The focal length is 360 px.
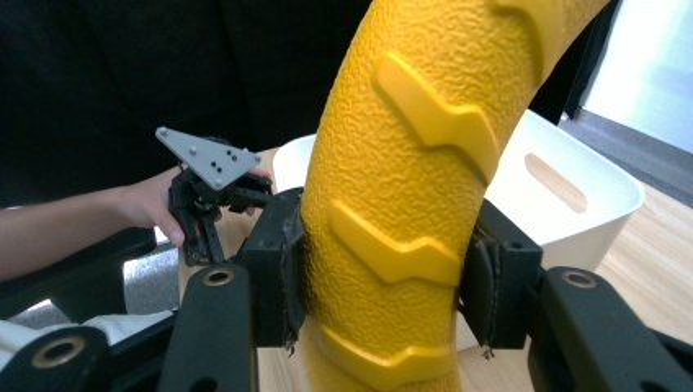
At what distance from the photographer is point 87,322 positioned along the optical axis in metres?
0.47

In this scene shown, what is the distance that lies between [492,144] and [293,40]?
135.2 cm

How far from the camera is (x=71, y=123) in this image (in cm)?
115.9

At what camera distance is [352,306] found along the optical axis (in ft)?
0.25

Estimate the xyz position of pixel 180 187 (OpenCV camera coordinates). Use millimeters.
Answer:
(-156, -8, 335)

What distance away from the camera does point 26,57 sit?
1.00 meters

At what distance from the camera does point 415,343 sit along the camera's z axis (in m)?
0.08

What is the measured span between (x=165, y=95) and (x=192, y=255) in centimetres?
107.3

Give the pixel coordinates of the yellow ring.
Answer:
(393, 196)

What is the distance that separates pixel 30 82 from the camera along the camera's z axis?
1.05 m

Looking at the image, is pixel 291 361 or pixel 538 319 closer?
pixel 538 319

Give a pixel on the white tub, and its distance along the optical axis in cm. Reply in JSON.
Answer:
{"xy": [572, 191], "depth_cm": 31.7}

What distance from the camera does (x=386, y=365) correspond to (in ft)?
0.25

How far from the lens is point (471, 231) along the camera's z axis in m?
0.08

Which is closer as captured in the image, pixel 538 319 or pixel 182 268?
pixel 538 319

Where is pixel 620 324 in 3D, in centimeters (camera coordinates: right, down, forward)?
(4.4, 2.0, 5.6)

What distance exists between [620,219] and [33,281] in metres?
0.61

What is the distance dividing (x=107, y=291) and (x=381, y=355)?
55.4 cm

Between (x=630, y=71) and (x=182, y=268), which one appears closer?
(x=182, y=268)
